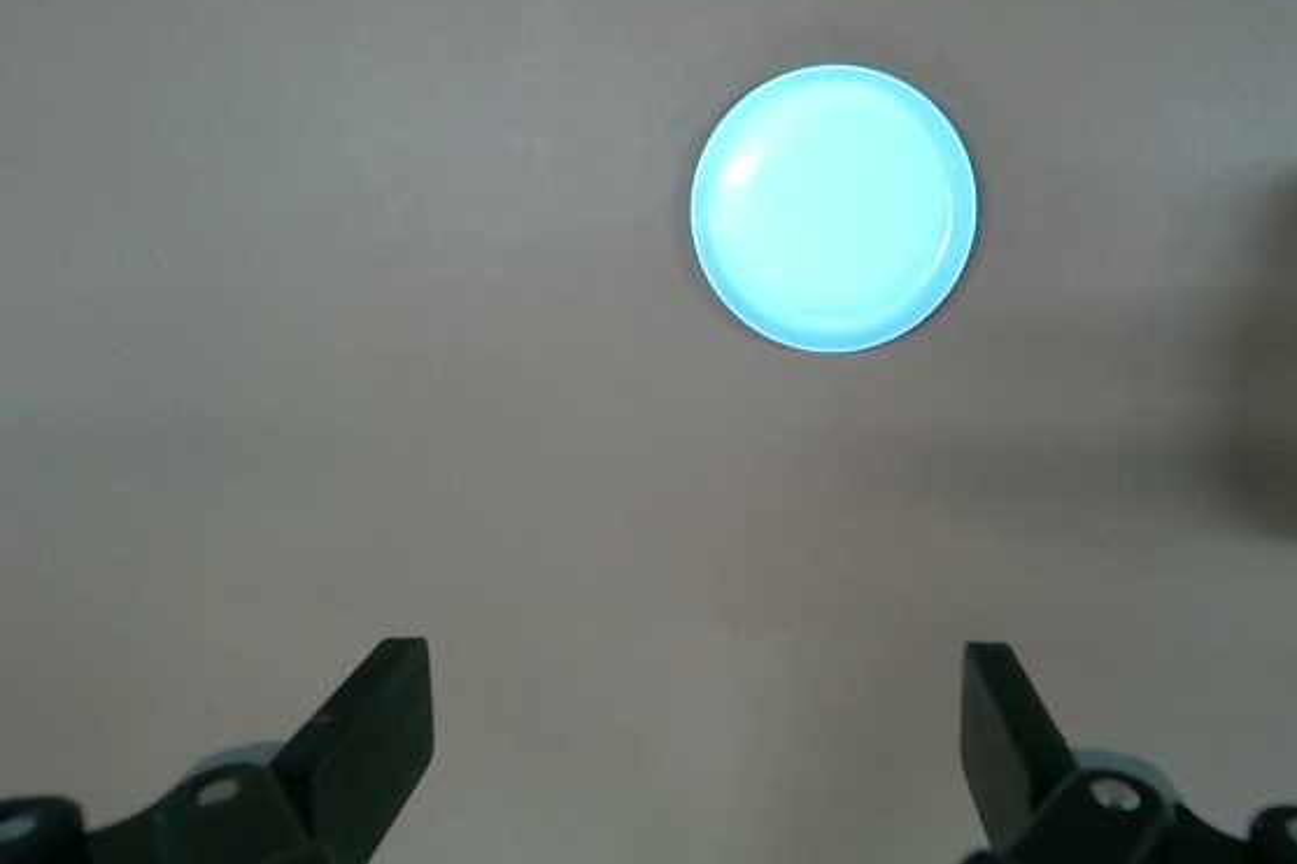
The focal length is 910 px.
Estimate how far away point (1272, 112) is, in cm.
57.6
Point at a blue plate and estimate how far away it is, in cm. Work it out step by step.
Location: (832, 206)
Endpoints: (690, 209), (976, 209)
Size in the image = 976 - 690 = 286 px
Physical size ≈ 18.7 cm
Distance from the camera = focal length * physical size / size in the image = 910 * 18.7 / 286 = 59.5 cm
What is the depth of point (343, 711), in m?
0.12
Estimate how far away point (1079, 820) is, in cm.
10.1
